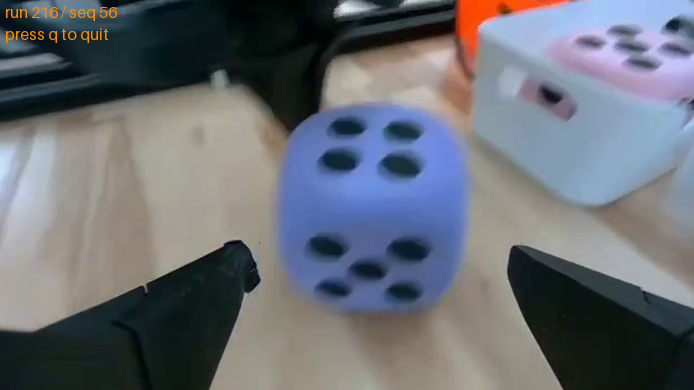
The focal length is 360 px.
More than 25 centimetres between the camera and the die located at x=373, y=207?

No

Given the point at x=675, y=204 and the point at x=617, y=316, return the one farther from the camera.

point at x=675, y=204

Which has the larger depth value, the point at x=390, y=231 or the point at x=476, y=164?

point at x=476, y=164

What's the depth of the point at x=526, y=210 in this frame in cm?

24.0

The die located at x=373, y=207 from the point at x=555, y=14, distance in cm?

25.9

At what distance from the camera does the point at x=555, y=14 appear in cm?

27.5

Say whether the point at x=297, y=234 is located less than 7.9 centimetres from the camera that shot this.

No

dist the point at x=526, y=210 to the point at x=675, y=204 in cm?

10.2

